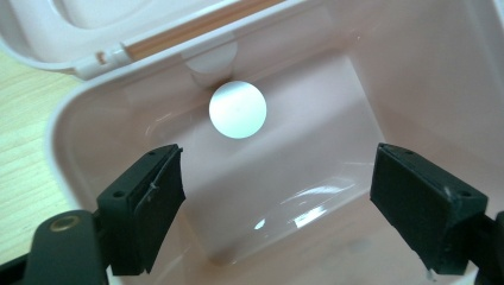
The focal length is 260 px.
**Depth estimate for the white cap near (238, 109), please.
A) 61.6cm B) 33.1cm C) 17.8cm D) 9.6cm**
C

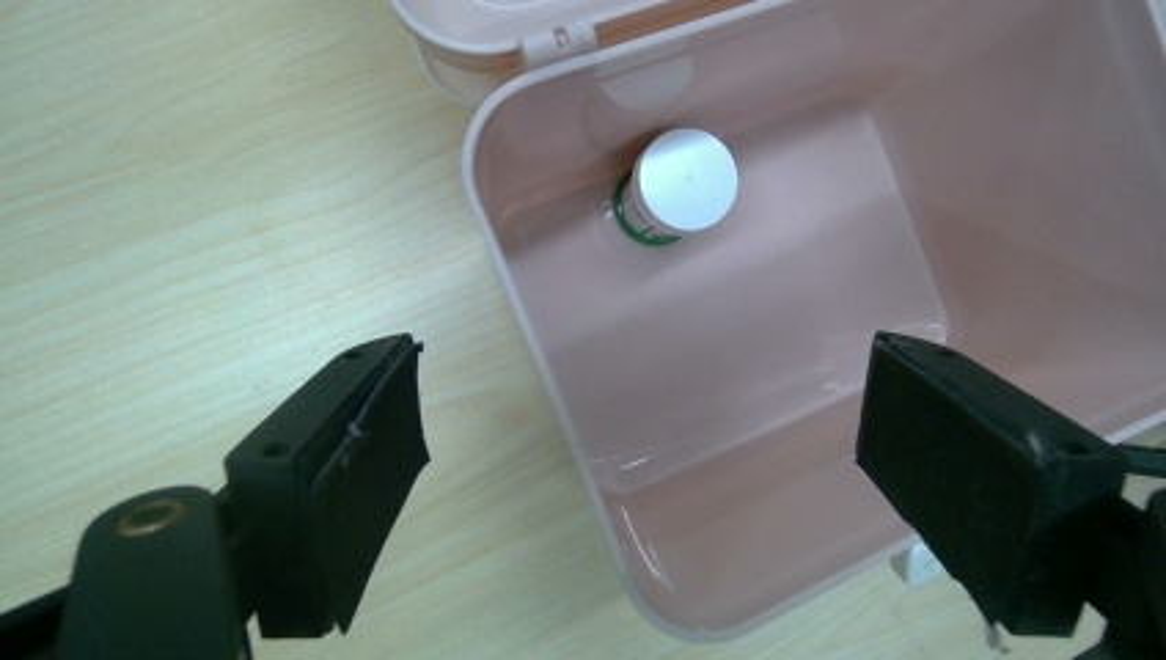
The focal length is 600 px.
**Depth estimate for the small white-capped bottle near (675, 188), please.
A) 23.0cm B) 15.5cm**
A

